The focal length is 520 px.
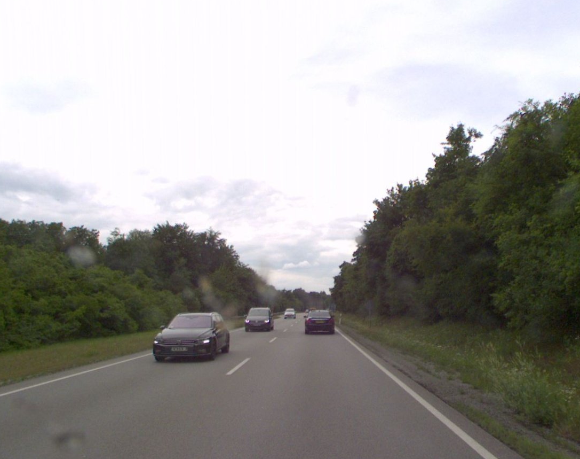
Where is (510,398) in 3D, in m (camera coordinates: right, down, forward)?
(3.43, 2.58, 7.61)

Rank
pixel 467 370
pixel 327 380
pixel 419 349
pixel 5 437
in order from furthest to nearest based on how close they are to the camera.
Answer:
1. pixel 419 349
2. pixel 467 370
3. pixel 327 380
4. pixel 5 437

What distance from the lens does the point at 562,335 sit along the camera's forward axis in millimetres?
14193

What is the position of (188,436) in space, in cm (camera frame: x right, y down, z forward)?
(-121, 245, 595)

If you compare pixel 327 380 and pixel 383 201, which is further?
pixel 383 201

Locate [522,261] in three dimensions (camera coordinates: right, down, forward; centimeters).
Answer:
(670, 94, 1467)

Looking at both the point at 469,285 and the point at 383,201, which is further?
the point at 383,201

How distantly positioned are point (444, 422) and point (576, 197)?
1054 cm

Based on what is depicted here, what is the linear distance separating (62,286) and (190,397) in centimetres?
3269

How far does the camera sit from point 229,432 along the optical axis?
243 inches

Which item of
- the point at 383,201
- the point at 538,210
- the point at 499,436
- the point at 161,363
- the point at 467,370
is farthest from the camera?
the point at 383,201

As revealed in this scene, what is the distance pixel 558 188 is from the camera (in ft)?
52.7

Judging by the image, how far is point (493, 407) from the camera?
7.65 meters

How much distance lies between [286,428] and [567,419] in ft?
11.4

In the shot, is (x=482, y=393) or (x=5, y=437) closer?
(x=5, y=437)

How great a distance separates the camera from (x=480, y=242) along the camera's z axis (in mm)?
21436

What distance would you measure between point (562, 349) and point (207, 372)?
9.12 meters

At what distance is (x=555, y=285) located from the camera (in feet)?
43.7

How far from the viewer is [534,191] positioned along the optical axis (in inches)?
710

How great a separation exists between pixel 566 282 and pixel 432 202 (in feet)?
58.7

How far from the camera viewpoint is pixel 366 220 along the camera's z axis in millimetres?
49858

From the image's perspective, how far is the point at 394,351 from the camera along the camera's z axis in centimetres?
1822

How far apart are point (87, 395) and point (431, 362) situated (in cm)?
943
